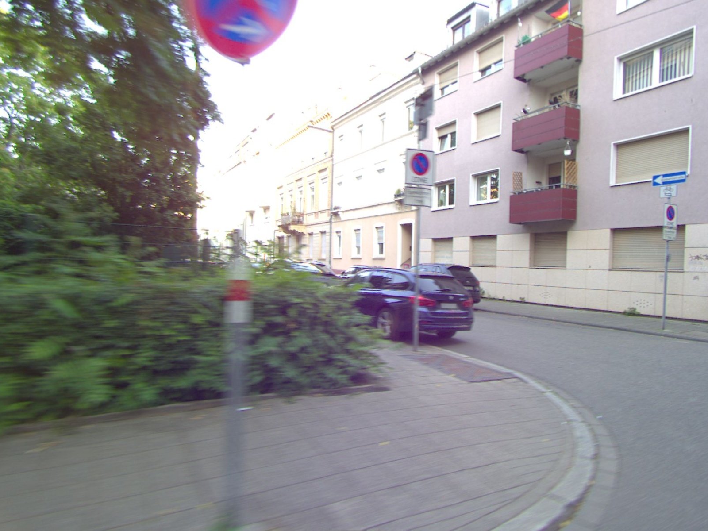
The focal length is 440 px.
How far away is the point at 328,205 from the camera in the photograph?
3326 cm

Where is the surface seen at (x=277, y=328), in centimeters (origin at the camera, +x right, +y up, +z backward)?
(-81, -64, -463)

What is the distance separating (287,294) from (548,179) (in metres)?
16.3

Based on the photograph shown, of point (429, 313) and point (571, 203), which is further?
point (571, 203)

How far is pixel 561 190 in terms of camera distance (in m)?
15.5

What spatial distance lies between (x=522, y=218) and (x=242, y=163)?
55.5ft

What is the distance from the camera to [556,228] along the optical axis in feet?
54.6

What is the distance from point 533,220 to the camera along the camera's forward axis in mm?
17242

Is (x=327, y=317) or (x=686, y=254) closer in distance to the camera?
(x=327, y=317)

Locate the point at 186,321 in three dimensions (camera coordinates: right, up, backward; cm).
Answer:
(-154, -50, -403)

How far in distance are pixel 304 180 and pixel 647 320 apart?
96.2 feet

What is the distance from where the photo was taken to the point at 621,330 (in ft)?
36.1

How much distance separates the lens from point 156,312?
156 inches

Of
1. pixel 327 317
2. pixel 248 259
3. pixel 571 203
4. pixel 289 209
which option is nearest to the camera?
pixel 248 259

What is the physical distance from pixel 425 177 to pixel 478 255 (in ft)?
43.5

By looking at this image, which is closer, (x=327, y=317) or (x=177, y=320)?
(x=177, y=320)

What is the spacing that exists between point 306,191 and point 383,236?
12782mm

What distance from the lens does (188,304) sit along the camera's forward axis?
4.21m

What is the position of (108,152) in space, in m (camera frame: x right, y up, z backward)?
(-7.09, 3.12, -12.65)

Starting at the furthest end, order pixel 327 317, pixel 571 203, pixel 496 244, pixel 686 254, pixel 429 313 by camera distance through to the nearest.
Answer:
pixel 496 244, pixel 571 203, pixel 686 254, pixel 429 313, pixel 327 317

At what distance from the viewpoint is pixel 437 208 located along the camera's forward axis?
2216 centimetres

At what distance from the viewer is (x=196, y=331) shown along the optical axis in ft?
13.6

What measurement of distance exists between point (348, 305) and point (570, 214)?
13008mm
